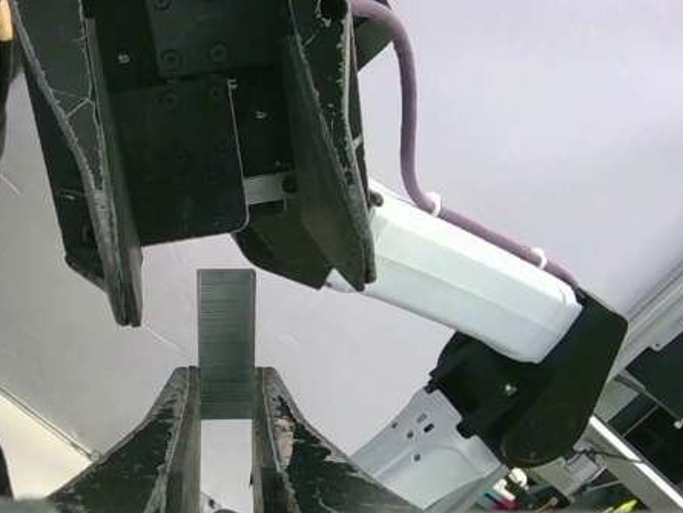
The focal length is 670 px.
[request] Am I right that the point at (339, 60) is closer to the camera than the point at (482, 212), or not?
[reply] Yes.
[request] Report the depth value at the point at (229, 501). A rough figure will do.
[reply] Somewhere near 835 mm.
[request] I'm trying to tell which is farther from the camera, the point at (31, 490) or the point at (490, 403).
[reply] The point at (31, 490).
[request] Length of the straight line joining the point at (339, 60) and the point at (226, 436)? A rough figure will do.
[reply] The distance is about 711 mm.
[request] Depth to the point at (541, 5), please. A rough figure will do.
[reply] The depth is 740 mm.
[request] Report the depth value at the point at (226, 436). A rough figure will do.
[reply] 815 mm from the camera.
